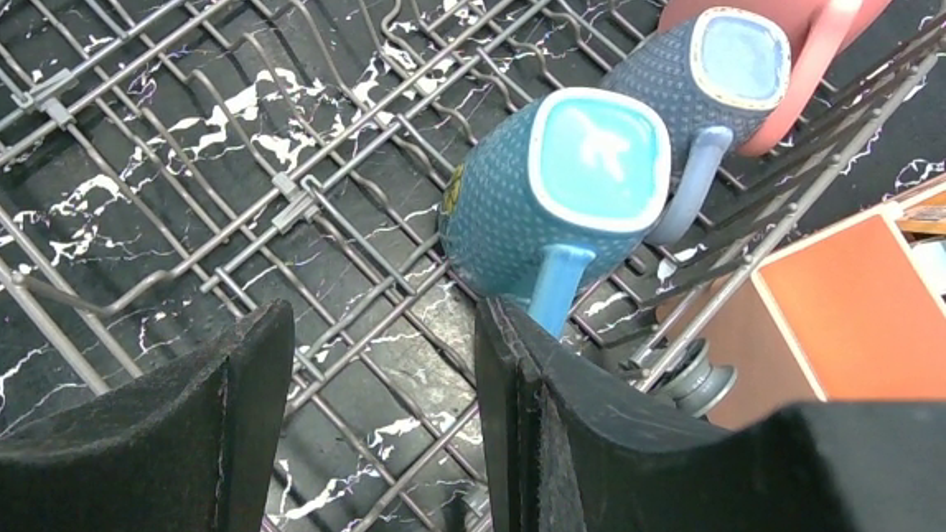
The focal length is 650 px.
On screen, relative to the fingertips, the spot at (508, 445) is lower.
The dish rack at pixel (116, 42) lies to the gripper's left.
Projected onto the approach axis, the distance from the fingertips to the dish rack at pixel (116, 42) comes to 0.207 meters.
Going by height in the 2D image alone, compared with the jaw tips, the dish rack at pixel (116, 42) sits higher.
